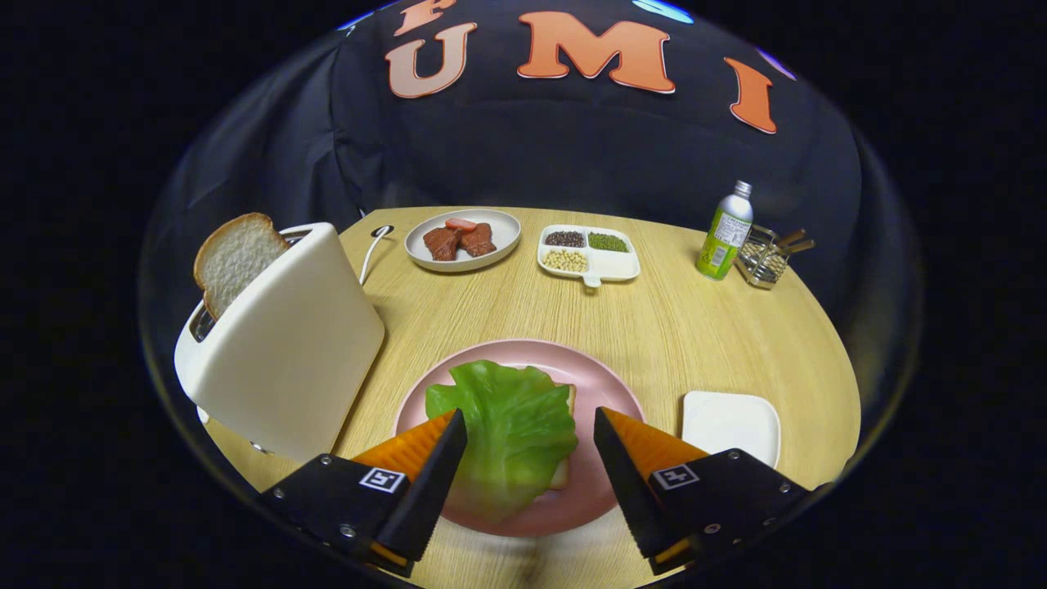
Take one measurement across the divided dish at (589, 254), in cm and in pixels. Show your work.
Physical size ≈ 16.7 cm
Edge pixels: (536, 251), (639, 261)
Apparent size = √((639 − 536)² + (261 − 251)²) = 103 px
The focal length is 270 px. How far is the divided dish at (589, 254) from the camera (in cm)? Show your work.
Depth = focal length × physical size / apparent size = 270 × 16.7 / 103 = 43.8 cm
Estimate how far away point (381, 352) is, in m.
0.268
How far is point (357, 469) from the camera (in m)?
0.063
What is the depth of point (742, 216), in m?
0.295
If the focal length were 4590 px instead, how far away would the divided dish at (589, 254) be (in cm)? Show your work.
Depth = focal length × physical size / apparent size = 4590 × 16.7 / 103 = 744.2 cm
